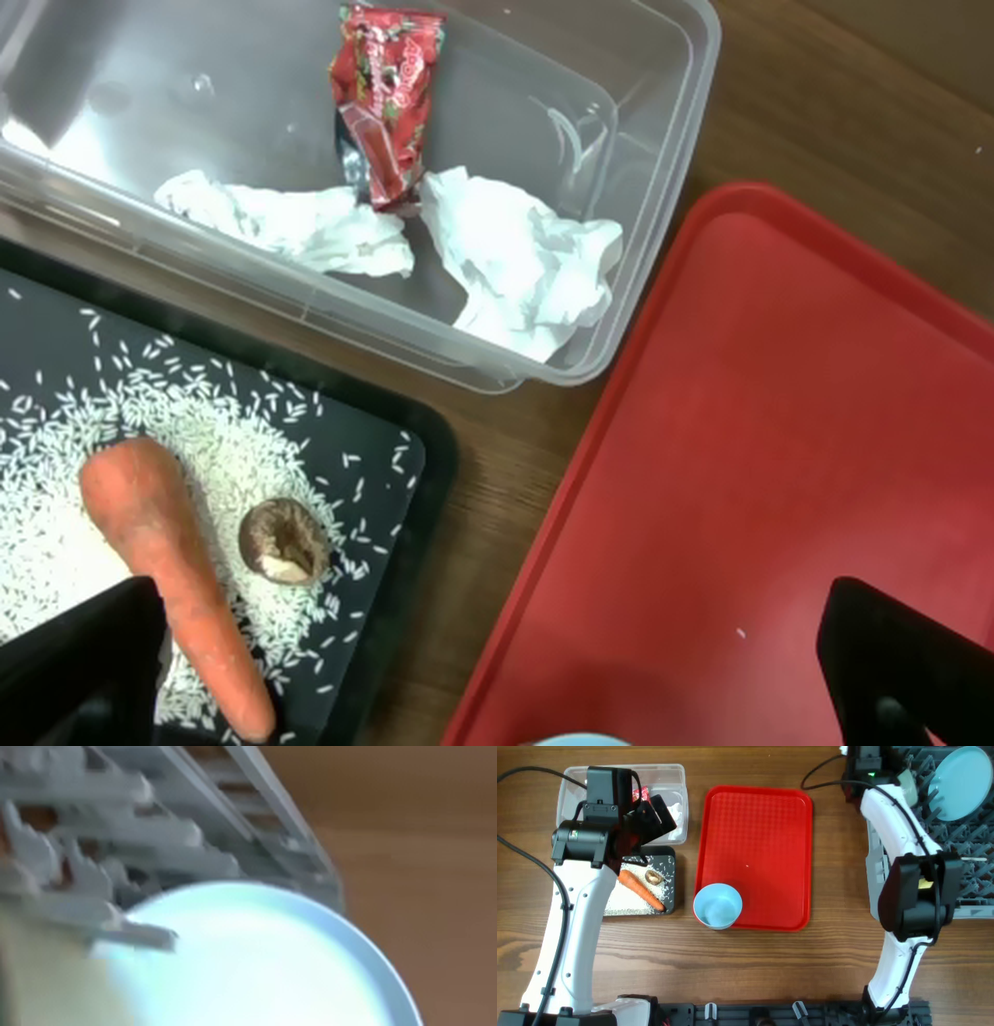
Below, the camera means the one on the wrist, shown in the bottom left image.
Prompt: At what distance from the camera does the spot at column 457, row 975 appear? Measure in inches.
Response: 21 in.

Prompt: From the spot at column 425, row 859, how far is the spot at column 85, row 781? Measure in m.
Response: 0.40 m.

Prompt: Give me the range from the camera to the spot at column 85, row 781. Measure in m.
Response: 0.23 m.

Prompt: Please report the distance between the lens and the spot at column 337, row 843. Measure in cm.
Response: 58 cm.

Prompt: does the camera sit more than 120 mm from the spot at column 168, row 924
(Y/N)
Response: Y.

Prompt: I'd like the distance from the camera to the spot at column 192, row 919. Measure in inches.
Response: 12 in.

